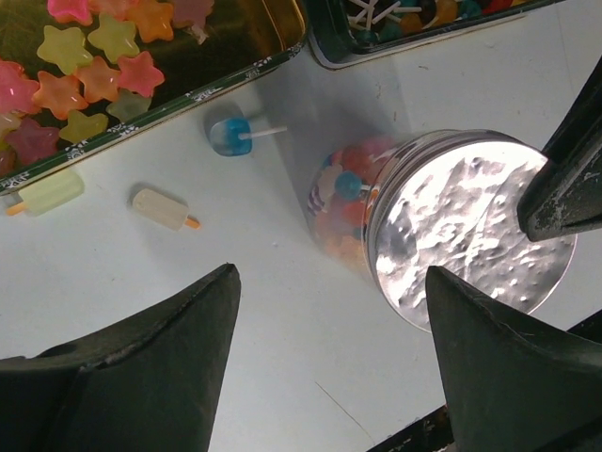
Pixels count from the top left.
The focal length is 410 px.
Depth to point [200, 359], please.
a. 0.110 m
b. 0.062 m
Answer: a
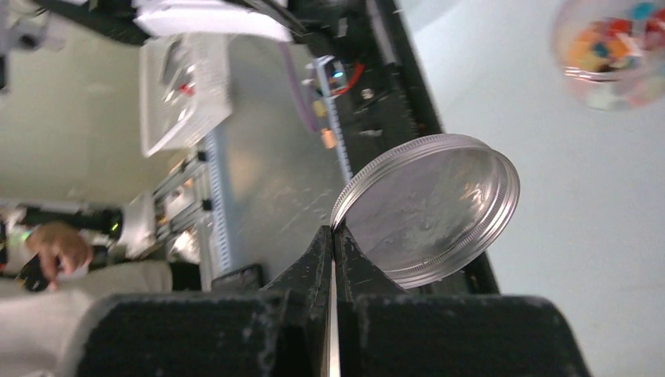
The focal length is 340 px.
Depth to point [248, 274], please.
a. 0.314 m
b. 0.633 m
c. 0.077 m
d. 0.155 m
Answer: b
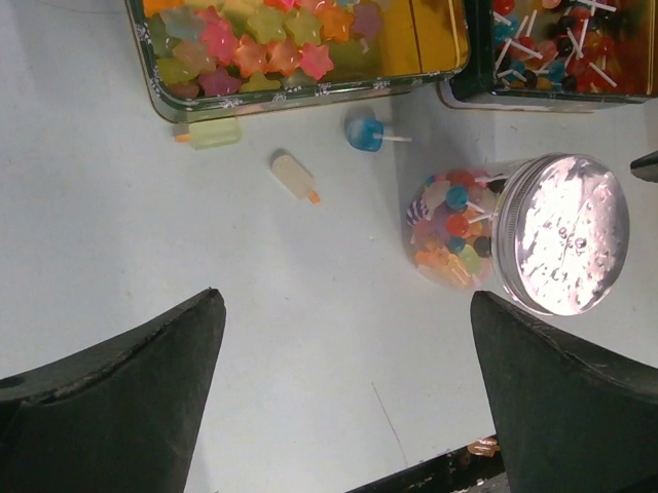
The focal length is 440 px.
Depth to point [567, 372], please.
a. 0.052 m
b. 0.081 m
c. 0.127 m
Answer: b
